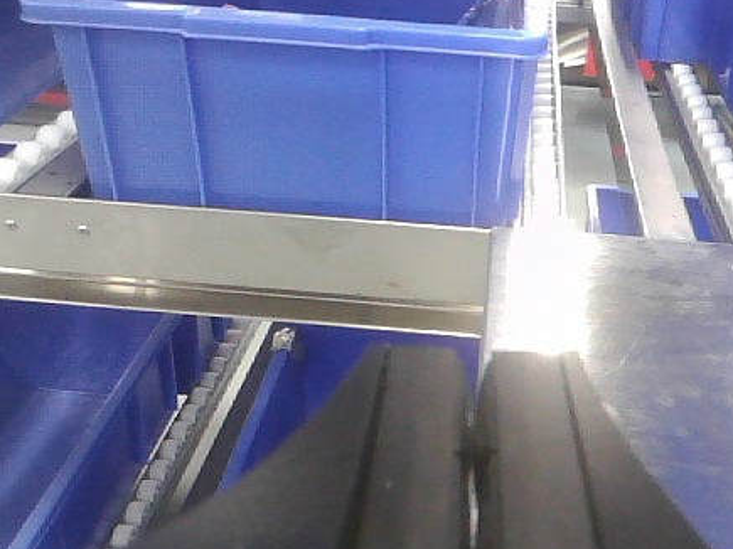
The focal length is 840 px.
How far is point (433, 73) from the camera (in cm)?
54.4
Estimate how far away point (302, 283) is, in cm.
65.6
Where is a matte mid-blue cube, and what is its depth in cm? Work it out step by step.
Location: (307, 56)
Endpoints: (57, 37), (532, 72)
Size in pixels = √((532 - 57)² + (72 - 37)²) = 476 px
True size ≈ 31.3 cm
Depth = focal length × true size / size in pixels = 840 × 31.3 / 476 = 55.2 cm
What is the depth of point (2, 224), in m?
0.632
